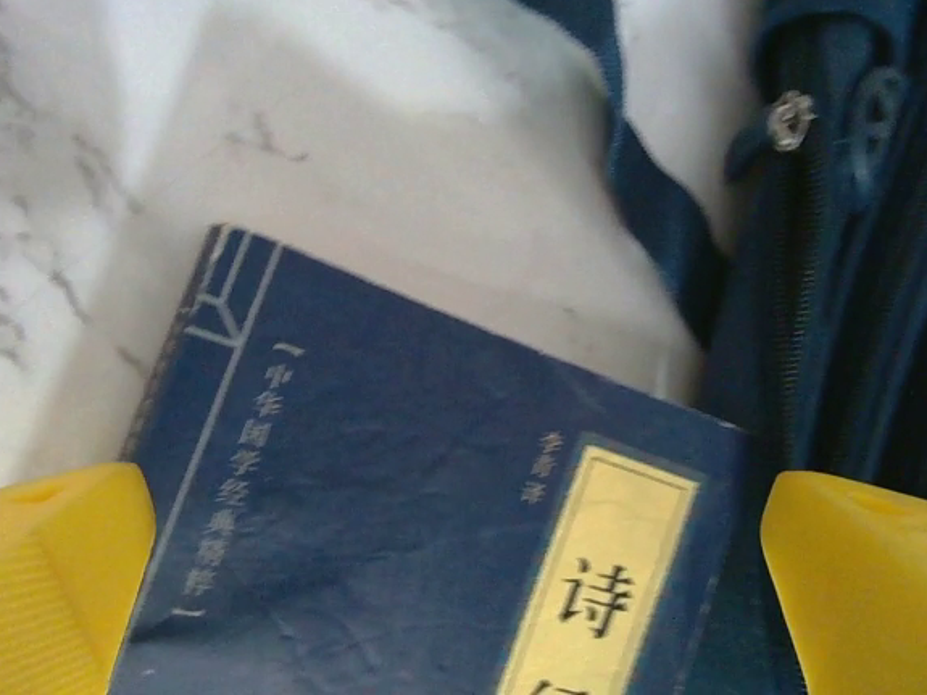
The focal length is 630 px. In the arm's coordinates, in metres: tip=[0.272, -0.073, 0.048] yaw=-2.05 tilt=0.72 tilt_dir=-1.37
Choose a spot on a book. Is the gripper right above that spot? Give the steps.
Book: at (405, 550)
Going straight down, the gripper lands at: (379, 456)
Offset right in the picture ~ 0.005 m
Offset up in the picture ~ -0.019 m
Picture right, in the arm's axes = (cos(yaw), sin(yaw)) = (cos(-2.05), sin(-2.05)) = (-0.461, -0.887)
Picture up, in the arm's axes = (-sin(yaw), cos(yaw)) = (0.887, -0.461)
Move = offset right * picture right + offset up * picture up = 0.005 * (-0.461, -0.887) + (-0.019) * (0.887, -0.461) = (-0.019, 0.004) m
New position = tip + move = (0.272, -0.073) + (-0.019, 0.004) = (0.253, -0.069) m
Length of the move = sqrt((-0.019)**2 + 0.004**2) = 0.019 m
Lined up (within 0.02 m)? 0.019 < 0.02, so yes
